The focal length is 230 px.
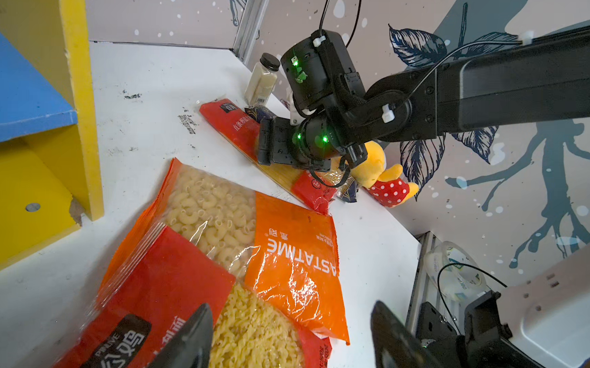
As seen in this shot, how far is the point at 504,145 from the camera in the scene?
45.8 cm

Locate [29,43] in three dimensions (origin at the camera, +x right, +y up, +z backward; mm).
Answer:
(-176, 87, -147)

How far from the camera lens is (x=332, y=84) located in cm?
24.7

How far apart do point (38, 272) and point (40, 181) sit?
0.292ft

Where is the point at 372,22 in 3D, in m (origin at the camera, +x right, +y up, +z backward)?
(0.169, 0.331, -0.501)

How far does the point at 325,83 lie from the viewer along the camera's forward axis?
25.0 centimetres

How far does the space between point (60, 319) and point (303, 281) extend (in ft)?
0.753

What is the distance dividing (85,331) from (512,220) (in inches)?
27.66

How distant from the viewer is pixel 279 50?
2.137ft

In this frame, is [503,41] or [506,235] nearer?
[503,41]

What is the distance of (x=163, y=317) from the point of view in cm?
19.6

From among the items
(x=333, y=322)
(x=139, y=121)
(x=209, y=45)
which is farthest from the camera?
(x=209, y=45)

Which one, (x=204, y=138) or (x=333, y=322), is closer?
(x=333, y=322)

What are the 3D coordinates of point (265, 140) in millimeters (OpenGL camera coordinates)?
(-45, 63, -354)

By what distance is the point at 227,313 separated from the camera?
21.5cm

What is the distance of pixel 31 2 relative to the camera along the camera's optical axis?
125mm

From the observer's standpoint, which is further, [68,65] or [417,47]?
[417,47]

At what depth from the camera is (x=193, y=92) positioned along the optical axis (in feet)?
1.512

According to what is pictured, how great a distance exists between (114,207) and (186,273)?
0.129 m

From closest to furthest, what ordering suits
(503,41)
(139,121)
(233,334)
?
(233,334) < (139,121) < (503,41)

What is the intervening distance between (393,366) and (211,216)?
9.40 inches

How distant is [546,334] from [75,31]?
0.426 metres

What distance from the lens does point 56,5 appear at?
11.6 centimetres
